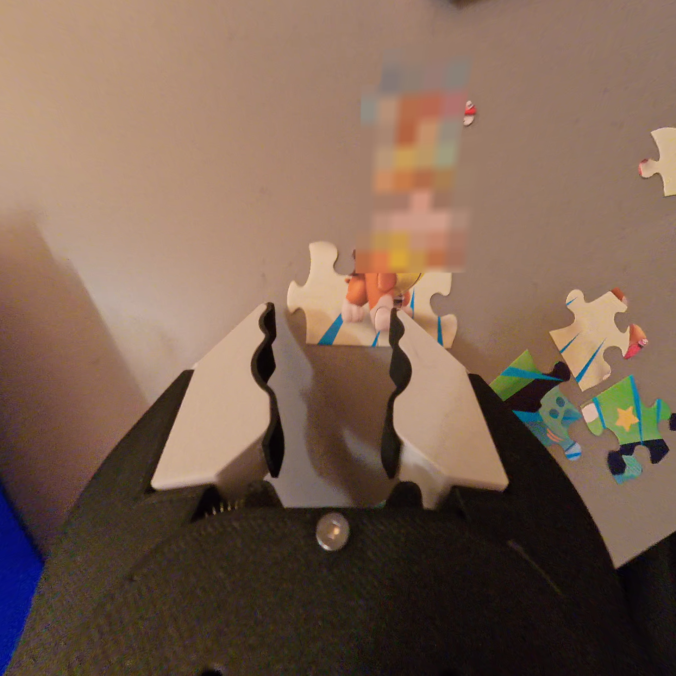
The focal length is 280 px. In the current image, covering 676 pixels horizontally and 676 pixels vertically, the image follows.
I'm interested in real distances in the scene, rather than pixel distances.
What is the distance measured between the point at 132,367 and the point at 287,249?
0.106m

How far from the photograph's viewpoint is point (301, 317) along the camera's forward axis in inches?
6.48

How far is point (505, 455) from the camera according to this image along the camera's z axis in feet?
0.220

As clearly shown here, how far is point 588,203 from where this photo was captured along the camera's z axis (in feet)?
0.609

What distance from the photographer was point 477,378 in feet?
0.296

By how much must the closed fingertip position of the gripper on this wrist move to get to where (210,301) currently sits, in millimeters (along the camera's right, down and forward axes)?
(-72, -6, 6)

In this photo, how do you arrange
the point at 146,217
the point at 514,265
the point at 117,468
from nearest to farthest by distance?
1. the point at 117,468
2. the point at 146,217
3. the point at 514,265

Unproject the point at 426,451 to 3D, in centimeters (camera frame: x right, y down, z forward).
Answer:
(2.1, 2.7, 6.8)

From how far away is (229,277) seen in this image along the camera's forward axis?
161mm

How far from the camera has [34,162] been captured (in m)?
0.150

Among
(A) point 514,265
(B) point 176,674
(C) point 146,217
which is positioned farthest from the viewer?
(A) point 514,265

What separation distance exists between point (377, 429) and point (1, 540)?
18.9 centimetres

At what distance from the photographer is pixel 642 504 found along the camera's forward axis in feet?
0.611

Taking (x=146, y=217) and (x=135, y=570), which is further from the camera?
(x=146, y=217)

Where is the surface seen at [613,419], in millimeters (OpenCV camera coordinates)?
(179, 53, 185)

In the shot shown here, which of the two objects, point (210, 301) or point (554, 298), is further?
point (554, 298)

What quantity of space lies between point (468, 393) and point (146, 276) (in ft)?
0.551

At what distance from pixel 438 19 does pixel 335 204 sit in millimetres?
135

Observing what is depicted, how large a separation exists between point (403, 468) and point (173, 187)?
181mm

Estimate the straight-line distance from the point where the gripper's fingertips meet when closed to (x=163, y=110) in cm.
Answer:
14.9

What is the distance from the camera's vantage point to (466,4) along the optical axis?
179 mm

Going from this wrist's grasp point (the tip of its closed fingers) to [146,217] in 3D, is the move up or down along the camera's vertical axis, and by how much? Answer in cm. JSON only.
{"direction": "up", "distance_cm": 5.2}

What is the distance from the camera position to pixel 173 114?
159 millimetres

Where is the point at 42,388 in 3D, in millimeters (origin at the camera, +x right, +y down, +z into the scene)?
(-154, 27, 148)

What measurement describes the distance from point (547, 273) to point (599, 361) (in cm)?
6.7

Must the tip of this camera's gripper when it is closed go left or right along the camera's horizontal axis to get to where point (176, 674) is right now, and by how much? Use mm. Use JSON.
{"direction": "left", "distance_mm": 21}

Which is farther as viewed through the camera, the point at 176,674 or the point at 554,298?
the point at 554,298
